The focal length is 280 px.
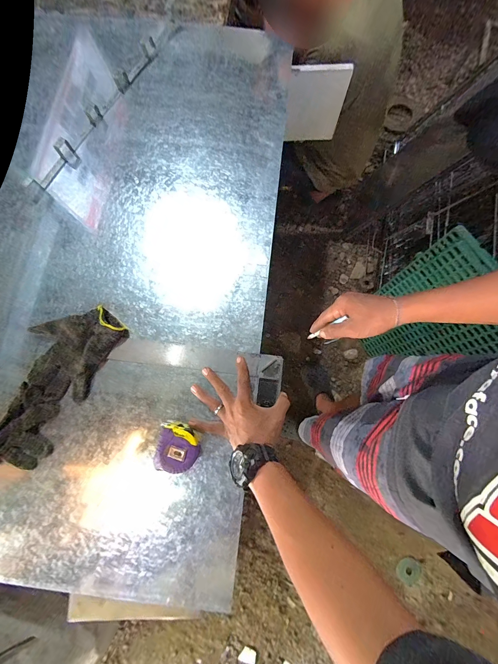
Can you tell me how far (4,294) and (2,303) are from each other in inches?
0.67

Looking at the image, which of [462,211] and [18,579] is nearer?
[18,579]

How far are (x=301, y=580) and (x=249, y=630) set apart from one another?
120.4 cm

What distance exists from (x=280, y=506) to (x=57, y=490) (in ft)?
1.297

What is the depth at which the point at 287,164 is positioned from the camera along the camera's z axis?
3.761 feet

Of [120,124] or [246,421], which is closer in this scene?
[246,421]

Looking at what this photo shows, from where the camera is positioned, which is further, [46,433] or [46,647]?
[46,647]

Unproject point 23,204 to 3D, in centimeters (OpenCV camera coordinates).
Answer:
(-47.7, -27.0, 58.8)

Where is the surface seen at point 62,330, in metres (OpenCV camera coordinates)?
(-0.344, -0.002, 0.512)

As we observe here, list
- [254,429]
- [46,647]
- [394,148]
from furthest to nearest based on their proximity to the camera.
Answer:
[394,148], [46,647], [254,429]

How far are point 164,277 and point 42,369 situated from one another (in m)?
0.274

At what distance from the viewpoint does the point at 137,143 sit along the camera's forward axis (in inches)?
24.23

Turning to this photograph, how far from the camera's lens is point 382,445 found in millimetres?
525

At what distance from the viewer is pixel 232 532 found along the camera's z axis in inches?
18.58

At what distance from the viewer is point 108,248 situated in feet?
1.851

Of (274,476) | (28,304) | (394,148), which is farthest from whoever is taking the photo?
(394,148)

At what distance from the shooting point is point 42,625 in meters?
0.718

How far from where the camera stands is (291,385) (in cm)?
126.1

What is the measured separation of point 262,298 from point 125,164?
0.424 meters

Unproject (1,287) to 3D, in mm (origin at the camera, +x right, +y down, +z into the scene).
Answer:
(-493, -88, 552)

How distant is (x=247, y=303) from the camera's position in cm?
54.3

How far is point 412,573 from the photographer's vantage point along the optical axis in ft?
3.729

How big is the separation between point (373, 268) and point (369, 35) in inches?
32.73
